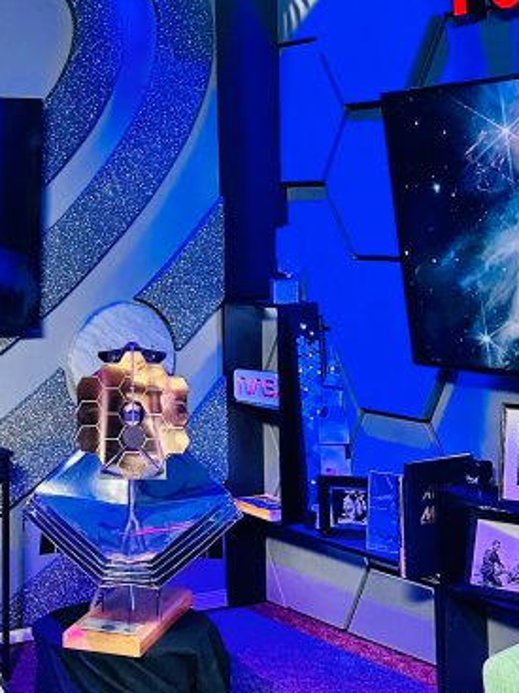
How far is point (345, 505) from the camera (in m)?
4.980
